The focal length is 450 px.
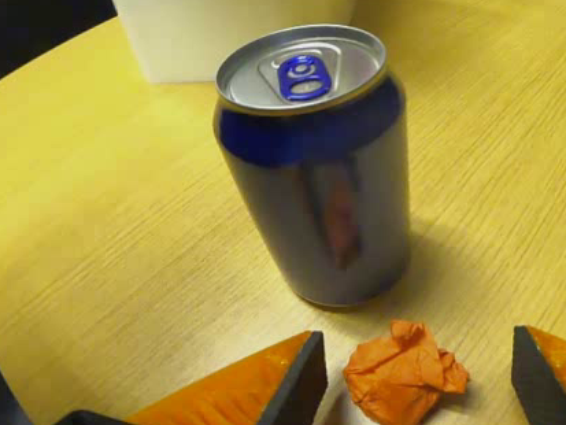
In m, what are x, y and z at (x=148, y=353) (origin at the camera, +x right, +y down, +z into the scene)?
(-0.062, 0.068, 0.183)

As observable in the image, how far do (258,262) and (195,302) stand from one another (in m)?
0.04

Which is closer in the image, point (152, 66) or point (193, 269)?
point (193, 269)

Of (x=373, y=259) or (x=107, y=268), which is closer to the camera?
(x=373, y=259)

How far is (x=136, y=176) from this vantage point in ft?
0.90

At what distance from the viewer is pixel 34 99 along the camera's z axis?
415mm

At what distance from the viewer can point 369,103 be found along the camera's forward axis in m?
0.11

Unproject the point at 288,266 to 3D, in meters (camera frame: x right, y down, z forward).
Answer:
(0.002, 0.022, 0.164)

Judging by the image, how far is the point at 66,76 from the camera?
0.43m

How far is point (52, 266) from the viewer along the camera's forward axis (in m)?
0.23

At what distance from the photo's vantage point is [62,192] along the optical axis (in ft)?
0.92

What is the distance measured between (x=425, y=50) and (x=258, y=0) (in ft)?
0.45

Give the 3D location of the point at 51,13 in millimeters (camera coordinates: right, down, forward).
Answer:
(-507, -427, 745)

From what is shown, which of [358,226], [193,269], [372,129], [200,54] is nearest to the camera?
[372,129]

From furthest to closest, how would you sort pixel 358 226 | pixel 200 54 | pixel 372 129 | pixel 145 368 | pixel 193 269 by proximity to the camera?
pixel 200 54, pixel 193 269, pixel 145 368, pixel 358 226, pixel 372 129

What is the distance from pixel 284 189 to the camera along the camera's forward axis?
12.5 centimetres

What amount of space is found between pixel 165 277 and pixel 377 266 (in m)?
0.11

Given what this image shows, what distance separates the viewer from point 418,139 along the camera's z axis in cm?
24.2

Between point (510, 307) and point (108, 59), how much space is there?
45.3cm

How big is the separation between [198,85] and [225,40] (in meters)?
0.05

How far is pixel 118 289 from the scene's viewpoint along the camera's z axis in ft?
0.69

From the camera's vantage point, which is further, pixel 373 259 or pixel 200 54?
pixel 200 54

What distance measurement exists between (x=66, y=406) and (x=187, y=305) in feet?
0.28
